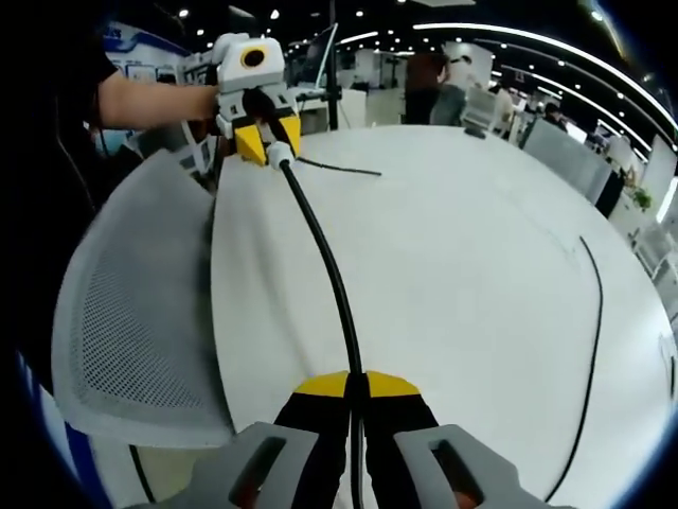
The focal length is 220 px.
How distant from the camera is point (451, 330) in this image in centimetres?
20.6

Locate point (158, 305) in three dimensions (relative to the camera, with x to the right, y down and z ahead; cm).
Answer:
(-20.6, 4.6, 17.7)

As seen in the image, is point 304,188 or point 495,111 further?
point 495,111

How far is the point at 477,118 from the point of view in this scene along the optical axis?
2137 millimetres

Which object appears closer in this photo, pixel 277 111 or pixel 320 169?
pixel 277 111

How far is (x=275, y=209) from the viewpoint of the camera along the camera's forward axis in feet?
1.141

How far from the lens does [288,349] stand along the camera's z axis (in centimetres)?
19.7

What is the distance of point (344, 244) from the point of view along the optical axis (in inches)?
11.40

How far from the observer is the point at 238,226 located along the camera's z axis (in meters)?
0.323

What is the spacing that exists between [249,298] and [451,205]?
34.7 cm

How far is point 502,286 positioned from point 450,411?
17.2 cm

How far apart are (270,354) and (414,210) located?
0.288 meters

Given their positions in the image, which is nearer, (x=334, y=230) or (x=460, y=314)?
(x=460, y=314)

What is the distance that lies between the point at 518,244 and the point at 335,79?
0.800 meters

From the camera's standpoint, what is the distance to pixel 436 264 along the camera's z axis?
265 mm

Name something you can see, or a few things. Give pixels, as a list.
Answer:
- mesh chair (138, 318)

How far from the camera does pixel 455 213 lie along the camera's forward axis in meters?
0.338

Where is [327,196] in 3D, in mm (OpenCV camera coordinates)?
(-33, -113, 367)
